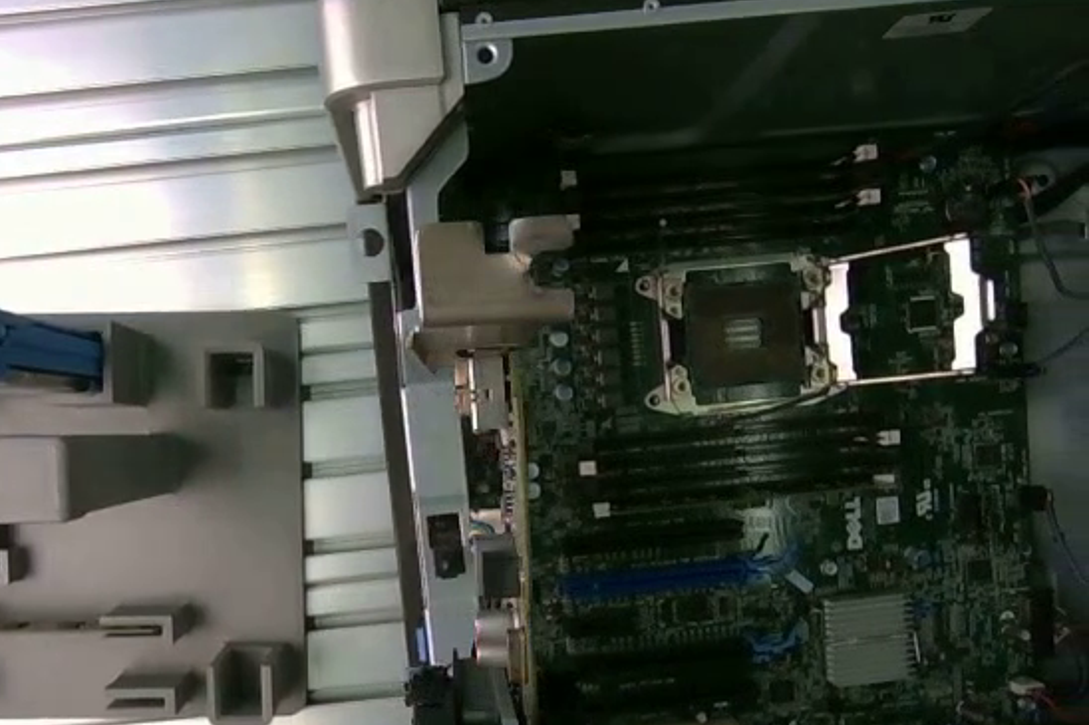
Input: If the motherboard seen at (768,499) were slid straight up to the top edge of the photo, would it still be in the right half?
(A) no (B) yes
Output: B
Input: Of two statements, 'the CPU socket is left of the centre' and 'the CPU socket is right of the centre', which is false, the second or the first?
(A) the first (B) the second
Output: A
